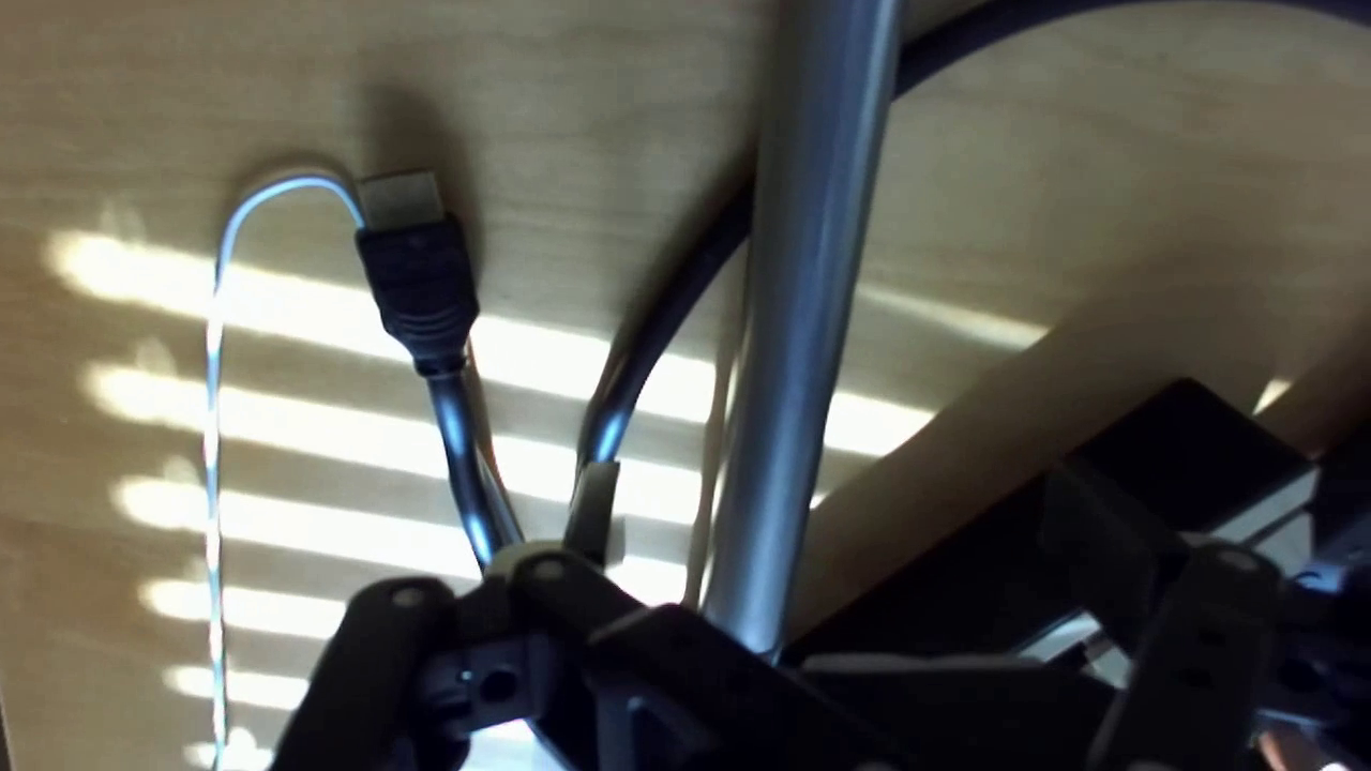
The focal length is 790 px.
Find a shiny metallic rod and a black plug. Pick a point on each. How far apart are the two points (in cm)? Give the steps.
Shiny metallic rod: at (840, 33), depth: about 13.7 cm
Black plug: at (411, 242), depth: about 15.0 cm
Offset across the image: about 8.6 cm
Depth offset = 15.0 - 13.7 = 1.3 cm
Distance = sqrt(offset across the image^2 + depth offset^2) = sqrt(8.6^2 + 1.3^2) = 8.7 cm
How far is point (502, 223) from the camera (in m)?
0.161
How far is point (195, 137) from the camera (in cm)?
15.0
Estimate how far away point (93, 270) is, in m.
0.159
